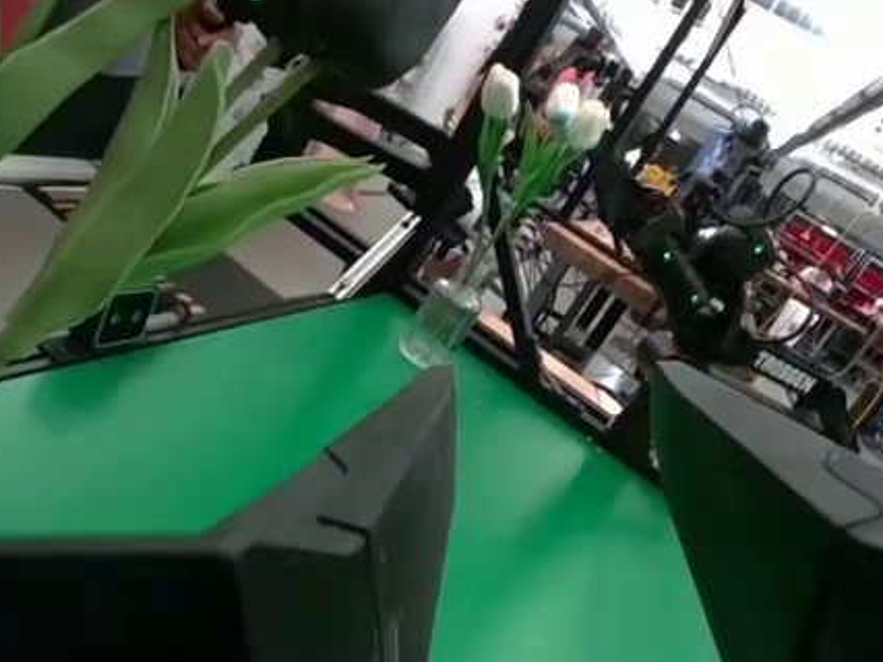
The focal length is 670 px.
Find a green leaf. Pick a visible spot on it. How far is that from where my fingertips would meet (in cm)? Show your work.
Where the fingertips would meet: at (544, 395), depth ≈ 10.9 cm
Green leaf: at (286, 185), depth ≈ 19.6 cm
Ahead = object depth − fingertip depth = 19.6 − 10.9 = 8.7 cm
Right of the fingertips ≈ -6.7 cm
Down from the fingertips ≈ -4.6 cm
Distance = √(ahead² + right² + down²) = √(8.7² + (-6.7)² + (-4.6)²) = 11.9 cm
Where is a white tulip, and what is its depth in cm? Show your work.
Location: (503, 81)
Edge pixels: (496, 119), (504, 66)
Size in pixels = √((504 − 496)² + (119 − 66)²) = 54 px
Real size ≈ 5.1 cm
Depth = focal length × real size / size in pixels = 670 × 5.1 / 54 = 63.3 cm
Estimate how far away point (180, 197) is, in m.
0.17
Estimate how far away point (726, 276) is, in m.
0.73
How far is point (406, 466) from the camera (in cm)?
7.2
